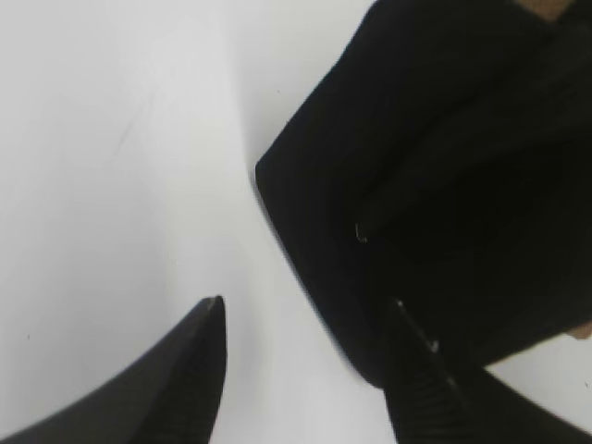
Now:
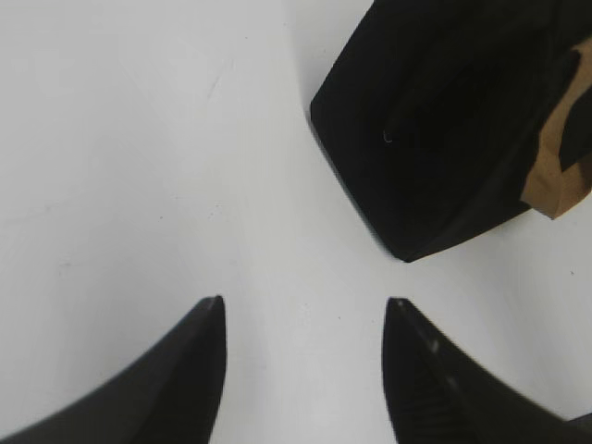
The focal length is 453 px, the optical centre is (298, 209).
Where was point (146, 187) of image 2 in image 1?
out of view
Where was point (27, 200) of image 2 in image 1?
out of view
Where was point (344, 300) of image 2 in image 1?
out of view
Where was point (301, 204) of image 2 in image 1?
hidden
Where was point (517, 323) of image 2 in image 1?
out of view
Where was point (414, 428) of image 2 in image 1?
on the gripper
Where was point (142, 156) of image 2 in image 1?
out of view
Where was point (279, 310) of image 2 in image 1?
out of view
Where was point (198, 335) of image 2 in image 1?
on the gripper
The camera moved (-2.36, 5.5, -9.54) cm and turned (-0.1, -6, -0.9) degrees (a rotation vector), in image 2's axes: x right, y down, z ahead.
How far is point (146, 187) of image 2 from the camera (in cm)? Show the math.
Match in image 1: out of view, so can't triangulate
Estimated depth ≈ 33.2 cm
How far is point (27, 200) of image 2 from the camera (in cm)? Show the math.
Match in image 1: out of view, so can't triangulate
Estimated depth ≈ 31.8 cm
